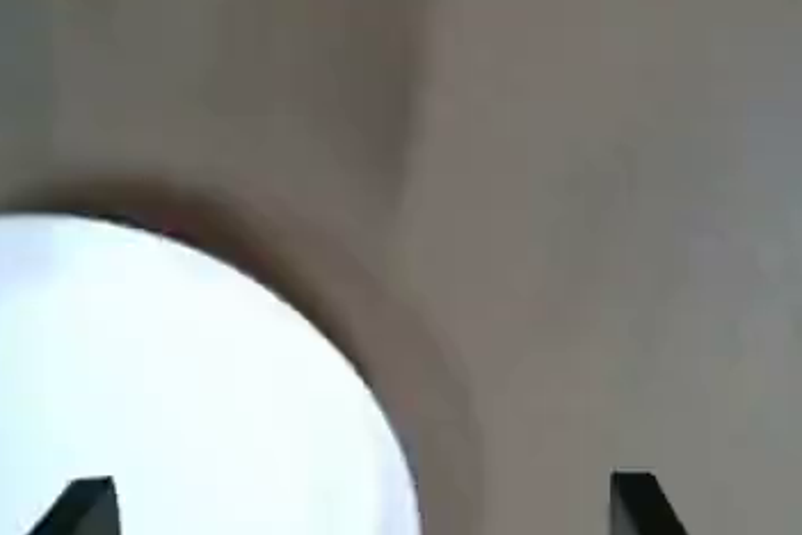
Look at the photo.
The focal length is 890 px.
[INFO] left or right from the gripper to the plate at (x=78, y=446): left
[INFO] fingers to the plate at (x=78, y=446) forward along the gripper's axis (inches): 3.7
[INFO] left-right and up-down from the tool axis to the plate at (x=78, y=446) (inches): left by 3.5, then down by 1.3
